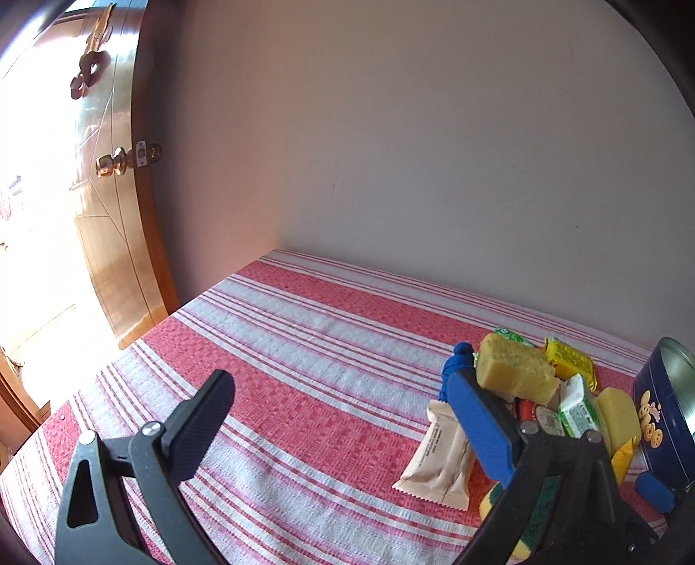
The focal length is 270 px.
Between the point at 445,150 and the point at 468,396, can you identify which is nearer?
the point at 468,396

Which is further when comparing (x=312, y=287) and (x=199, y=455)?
(x=312, y=287)

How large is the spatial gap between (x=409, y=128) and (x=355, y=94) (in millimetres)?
90

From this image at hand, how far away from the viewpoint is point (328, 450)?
0.514 feet

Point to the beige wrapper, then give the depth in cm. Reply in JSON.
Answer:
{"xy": [439, 461], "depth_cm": 13.2}

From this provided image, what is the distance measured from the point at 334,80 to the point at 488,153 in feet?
0.761

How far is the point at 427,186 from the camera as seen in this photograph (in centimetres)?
31.3

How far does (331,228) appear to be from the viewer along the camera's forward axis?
402 mm

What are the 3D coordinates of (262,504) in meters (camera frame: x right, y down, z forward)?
(-0.048, 0.123, 0.118)

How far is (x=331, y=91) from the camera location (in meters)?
0.294

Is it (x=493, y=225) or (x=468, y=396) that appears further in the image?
(x=493, y=225)

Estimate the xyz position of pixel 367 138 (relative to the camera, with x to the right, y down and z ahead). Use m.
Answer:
(0.033, -0.216, 0.314)

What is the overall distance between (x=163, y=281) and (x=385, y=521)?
0.591m

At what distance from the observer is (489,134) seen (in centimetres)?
24.6

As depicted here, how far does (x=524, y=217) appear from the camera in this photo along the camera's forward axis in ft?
0.897

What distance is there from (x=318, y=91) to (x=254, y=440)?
1.386 feet

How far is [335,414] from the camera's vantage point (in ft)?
0.596

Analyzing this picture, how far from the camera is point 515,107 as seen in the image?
0.210 metres
